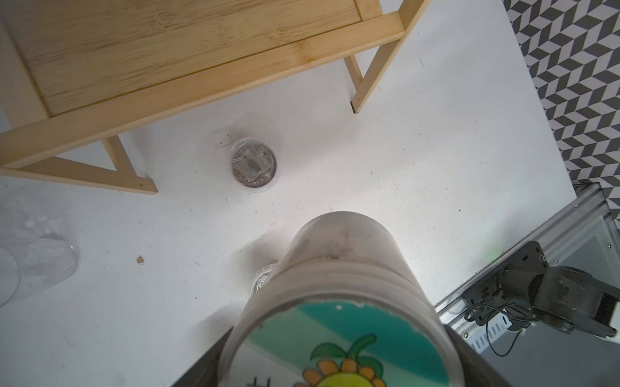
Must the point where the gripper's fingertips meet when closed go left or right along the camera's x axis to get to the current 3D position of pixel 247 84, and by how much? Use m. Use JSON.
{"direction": "left", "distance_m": 0.066}

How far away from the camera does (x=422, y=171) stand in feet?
1.35

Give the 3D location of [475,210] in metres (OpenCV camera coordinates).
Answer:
(0.295, 0.006, 0.433)

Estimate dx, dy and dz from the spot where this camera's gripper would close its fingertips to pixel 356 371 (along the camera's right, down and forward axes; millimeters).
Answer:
(8, -6, -33)

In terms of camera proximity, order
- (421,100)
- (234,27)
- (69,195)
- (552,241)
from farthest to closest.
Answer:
(552,241) > (421,100) > (69,195) > (234,27)

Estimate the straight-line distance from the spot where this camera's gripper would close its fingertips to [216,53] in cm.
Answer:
20.8

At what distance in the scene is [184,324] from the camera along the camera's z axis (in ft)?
1.08

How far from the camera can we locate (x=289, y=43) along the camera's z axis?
0.619 ft

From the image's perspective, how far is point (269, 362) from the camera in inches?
2.44

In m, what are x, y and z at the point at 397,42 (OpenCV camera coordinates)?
(0.072, -0.159, 0.223)

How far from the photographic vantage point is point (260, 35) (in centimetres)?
18.4

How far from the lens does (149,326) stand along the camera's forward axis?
0.32 m

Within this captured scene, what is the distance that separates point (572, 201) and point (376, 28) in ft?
1.92

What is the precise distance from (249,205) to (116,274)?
206 millimetres

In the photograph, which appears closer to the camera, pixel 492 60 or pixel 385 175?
pixel 385 175

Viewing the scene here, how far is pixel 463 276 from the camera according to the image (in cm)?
42.6

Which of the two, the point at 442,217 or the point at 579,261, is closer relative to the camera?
the point at 442,217

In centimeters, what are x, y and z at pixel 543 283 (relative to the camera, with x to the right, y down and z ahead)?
(32.8, 10.8, 32.8)

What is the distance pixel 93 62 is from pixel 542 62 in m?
0.70

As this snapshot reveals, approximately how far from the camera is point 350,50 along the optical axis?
0.661ft

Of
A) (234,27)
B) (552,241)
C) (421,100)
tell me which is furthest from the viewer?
(552,241)

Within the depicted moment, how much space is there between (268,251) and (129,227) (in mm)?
200

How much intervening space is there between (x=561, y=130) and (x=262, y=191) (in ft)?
2.08

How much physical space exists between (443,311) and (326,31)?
0.45 m

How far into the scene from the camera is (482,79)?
436 millimetres

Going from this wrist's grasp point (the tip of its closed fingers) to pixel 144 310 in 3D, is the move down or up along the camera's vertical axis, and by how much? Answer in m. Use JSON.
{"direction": "down", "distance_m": 0.093}

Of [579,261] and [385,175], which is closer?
[385,175]
